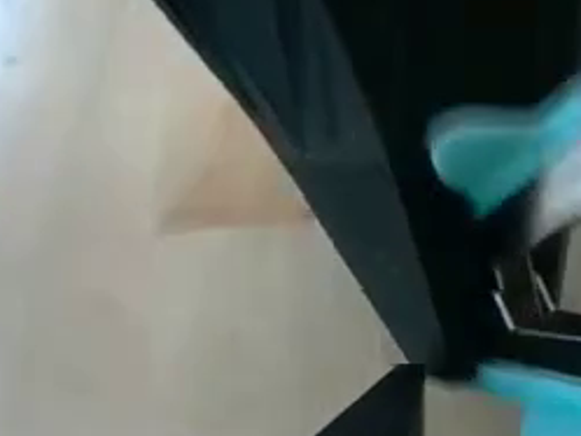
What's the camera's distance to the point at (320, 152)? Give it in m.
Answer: 0.094
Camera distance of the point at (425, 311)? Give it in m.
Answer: 0.104
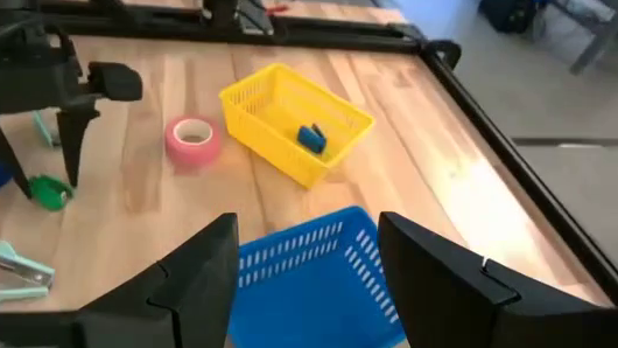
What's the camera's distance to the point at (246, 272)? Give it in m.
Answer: 0.310
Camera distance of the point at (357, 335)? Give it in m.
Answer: 0.321
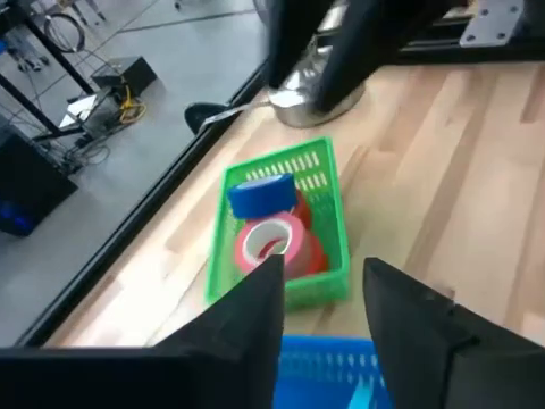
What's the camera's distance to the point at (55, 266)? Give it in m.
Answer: 2.146
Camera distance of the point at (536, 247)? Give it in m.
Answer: 0.255
